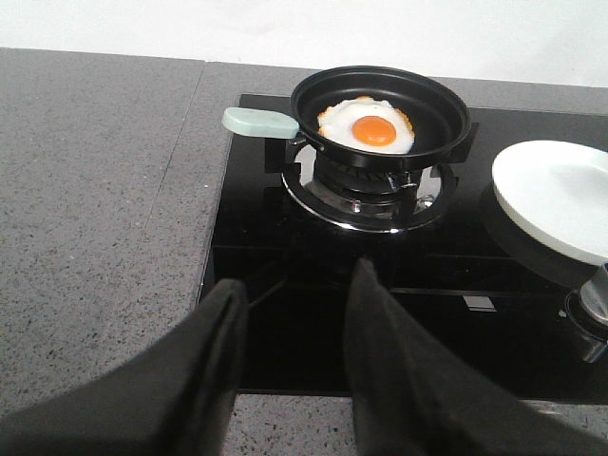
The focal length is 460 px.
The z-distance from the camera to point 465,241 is 43 cm.
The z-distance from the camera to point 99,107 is 57 cm.
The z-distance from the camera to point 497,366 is 33 cm.
